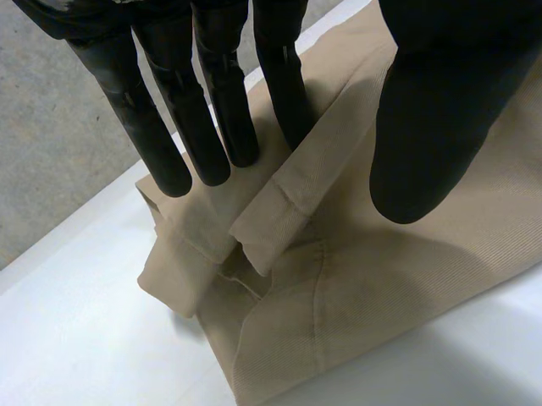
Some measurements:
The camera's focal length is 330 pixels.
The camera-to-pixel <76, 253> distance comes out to 39 cm.
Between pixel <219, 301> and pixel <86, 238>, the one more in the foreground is pixel <219, 301>.
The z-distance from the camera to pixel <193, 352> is 17 cm.
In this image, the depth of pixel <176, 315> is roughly 20 cm.
